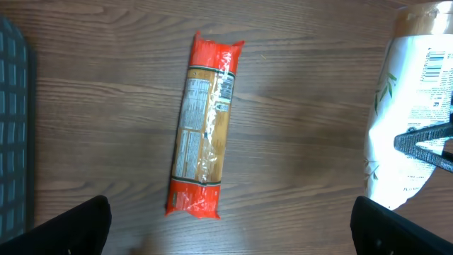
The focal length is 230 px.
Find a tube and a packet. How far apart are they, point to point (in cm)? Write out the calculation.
Tube: at (403, 127), depth ≈ 21.2 cm
Packet: at (204, 127), depth ≈ 36.1 cm
Difference across the image ≈ 20.0 cm
Depth difference = 36.1 − 21.2 = 14.9 cm
Total distance = √(difference across the image² + depth difference²) = √(20.0² + 14.9²) = 24.9 cm
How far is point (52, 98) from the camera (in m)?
0.36
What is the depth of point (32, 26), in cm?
35.1
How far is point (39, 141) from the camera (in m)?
0.35
